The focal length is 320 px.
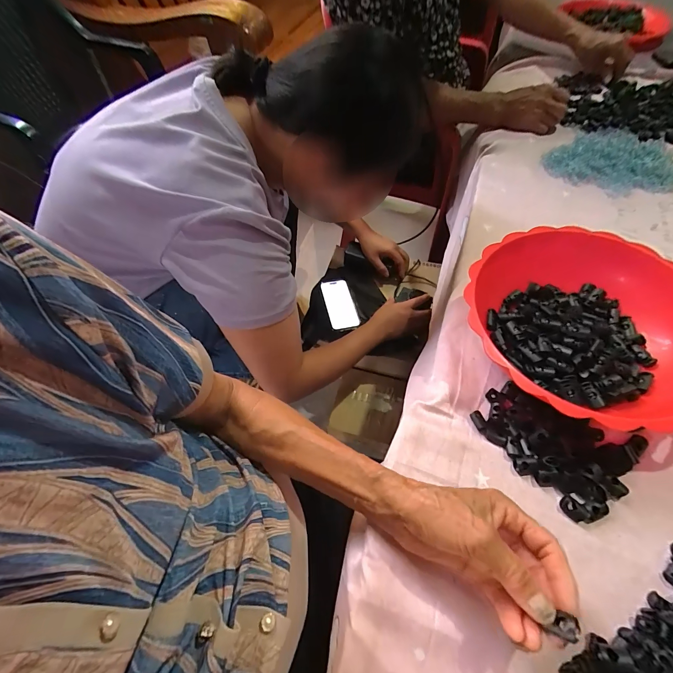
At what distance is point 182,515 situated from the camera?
22.9 cm

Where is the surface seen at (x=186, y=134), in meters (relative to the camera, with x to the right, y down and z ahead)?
(-0.188, -0.254, 0.406)

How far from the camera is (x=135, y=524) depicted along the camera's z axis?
20.3 centimetres

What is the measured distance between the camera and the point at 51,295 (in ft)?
0.524

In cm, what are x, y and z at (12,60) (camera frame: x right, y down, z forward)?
(-81.9, -69.8, 81.8)

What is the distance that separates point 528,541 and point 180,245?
482mm

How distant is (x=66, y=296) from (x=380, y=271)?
0.716 metres

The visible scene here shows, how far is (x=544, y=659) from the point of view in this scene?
251 millimetres

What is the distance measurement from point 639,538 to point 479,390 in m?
0.182

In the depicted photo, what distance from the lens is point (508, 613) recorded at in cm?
22.5

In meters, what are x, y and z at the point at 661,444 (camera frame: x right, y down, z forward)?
(0.335, 0.111, 0.333)

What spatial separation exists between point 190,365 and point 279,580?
198 millimetres

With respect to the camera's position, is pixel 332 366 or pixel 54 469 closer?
pixel 54 469

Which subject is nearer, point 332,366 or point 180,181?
point 180,181

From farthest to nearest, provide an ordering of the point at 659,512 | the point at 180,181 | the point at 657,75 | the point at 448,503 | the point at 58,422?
the point at 657,75, the point at 180,181, the point at 659,512, the point at 448,503, the point at 58,422

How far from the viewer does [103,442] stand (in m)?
0.184

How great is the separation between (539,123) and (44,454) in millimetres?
888

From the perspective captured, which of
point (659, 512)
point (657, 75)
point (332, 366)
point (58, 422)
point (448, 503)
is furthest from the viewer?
point (657, 75)

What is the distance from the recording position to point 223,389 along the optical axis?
13.42 inches

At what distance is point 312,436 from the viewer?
1.068 feet

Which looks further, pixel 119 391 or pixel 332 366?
pixel 332 366

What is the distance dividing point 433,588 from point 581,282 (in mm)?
394

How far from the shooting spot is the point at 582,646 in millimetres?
251
